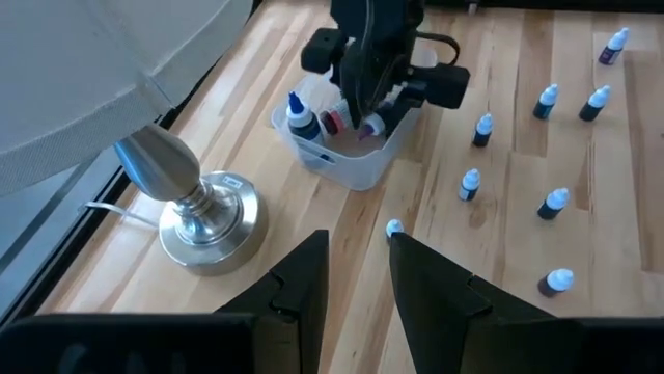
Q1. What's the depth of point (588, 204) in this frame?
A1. ~14.9 in.

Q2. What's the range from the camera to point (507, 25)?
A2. ~22.0 in.

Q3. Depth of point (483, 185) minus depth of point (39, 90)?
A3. ~11.4 in.

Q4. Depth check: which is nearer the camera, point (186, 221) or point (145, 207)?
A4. Point (186, 221).

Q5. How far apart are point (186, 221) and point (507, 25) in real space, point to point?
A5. ~23.0 in.

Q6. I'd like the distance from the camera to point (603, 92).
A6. ~16.0 in.

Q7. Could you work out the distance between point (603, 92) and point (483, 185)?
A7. ~7.2 in.

